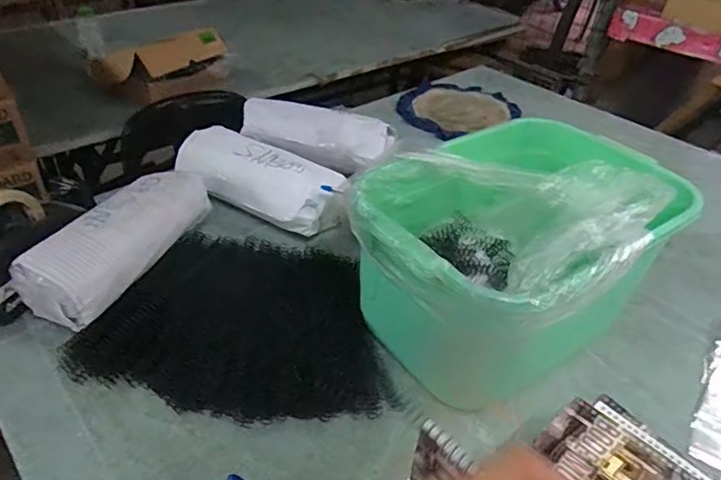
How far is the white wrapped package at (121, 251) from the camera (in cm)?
69.8
